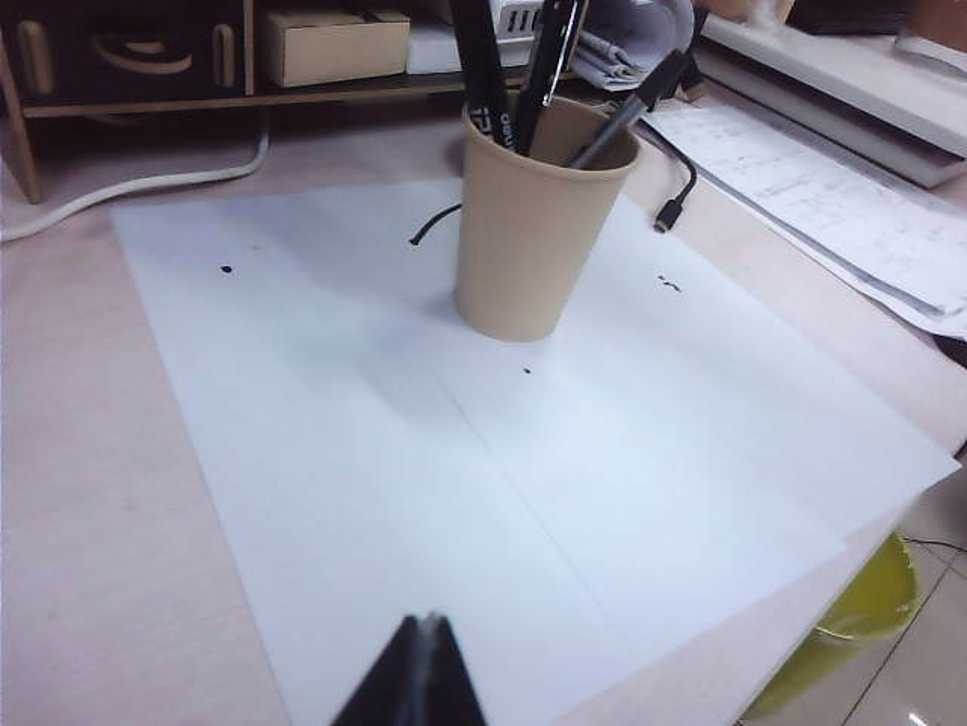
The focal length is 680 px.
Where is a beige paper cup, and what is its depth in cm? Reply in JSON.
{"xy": [535, 212], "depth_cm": 26.8}
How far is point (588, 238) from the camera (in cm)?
29.0
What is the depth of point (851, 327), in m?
0.399
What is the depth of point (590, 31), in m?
0.521
